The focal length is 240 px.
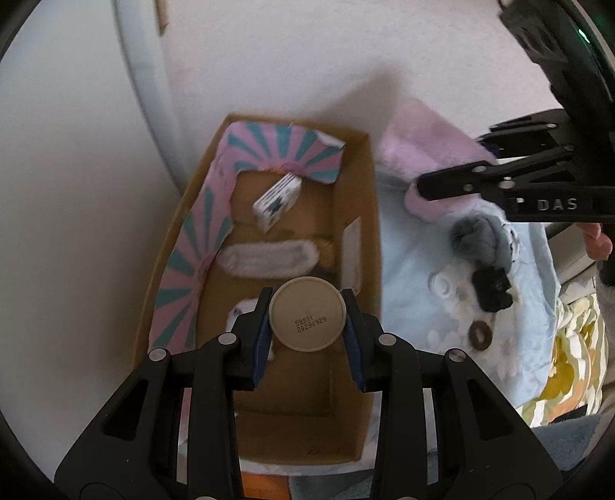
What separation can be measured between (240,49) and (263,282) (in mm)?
234

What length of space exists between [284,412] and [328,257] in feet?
0.51

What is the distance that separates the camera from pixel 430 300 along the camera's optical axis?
0.24 metres

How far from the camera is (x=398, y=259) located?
0.26 meters

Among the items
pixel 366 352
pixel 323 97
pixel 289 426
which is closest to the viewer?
pixel 366 352

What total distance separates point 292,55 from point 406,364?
24.3 cm

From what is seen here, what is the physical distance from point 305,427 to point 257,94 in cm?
31.8

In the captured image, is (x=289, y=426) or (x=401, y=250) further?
(x=401, y=250)

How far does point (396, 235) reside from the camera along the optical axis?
0.878 ft

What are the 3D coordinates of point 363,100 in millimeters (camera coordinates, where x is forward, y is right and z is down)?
(205, 58, -146)

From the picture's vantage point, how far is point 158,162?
0.21 meters

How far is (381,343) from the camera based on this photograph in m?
0.07

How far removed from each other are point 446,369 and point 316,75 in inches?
9.57

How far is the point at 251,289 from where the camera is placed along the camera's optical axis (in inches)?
8.91

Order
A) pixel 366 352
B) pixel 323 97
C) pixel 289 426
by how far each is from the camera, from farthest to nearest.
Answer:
1. pixel 323 97
2. pixel 289 426
3. pixel 366 352

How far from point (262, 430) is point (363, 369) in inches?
5.53

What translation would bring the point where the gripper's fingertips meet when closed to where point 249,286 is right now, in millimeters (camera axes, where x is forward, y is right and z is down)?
(96, -56, 7)

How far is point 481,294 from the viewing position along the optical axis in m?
0.25

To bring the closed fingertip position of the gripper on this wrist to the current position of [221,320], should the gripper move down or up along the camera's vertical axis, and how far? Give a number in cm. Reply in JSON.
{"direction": "down", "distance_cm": 3.9}

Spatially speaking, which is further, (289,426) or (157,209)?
(157,209)

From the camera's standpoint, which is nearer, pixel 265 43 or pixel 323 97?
pixel 265 43

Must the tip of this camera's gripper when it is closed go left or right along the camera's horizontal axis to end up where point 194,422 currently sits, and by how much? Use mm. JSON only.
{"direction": "left", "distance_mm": 28}

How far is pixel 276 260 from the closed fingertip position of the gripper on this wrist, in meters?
0.10

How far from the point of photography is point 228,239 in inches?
9.54

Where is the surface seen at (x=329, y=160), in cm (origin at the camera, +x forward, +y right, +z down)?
(25.0, 2.5, -9.2)

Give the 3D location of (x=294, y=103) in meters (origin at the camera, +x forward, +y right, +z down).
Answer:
(0.218, -0.013, -0.148)

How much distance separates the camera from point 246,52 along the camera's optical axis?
0.17 meters
